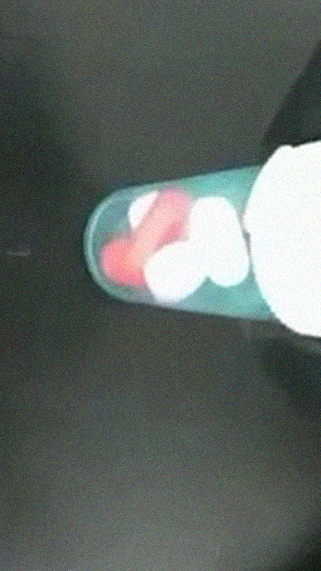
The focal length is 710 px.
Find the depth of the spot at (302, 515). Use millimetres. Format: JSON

{"result_mm": 175}

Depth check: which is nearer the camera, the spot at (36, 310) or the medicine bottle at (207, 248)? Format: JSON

{"result": "medicine bottle at (207, 248)"}

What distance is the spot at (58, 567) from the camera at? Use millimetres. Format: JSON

{"result_mm": 140}

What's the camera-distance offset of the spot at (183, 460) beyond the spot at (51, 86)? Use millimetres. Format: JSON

{"result_mm": 20}

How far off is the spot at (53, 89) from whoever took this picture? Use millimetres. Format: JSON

{"result_mm": 136}

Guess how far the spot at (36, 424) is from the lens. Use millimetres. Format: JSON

{"result_mm": 137}

